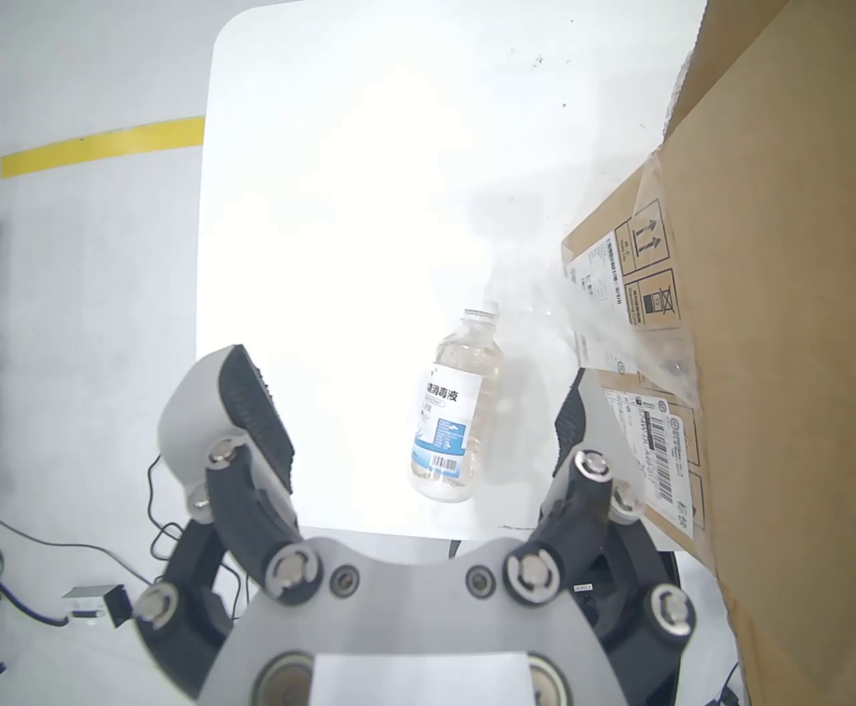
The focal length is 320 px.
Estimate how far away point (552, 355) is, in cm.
32.2
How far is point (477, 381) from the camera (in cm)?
26.5
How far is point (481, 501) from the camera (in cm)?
33.1
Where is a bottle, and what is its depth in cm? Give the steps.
Location: (456, 415)
Edges: (425, 392), (494, 408)
Size in pixels = sqrt((494 - 425)^2 + (408 - 392)^2) = 71 px
Real size ≈ 6.2 cm
Depth = focal length * real size / size in pixels = 320 * 6.2 / 71 = 27.9 cm
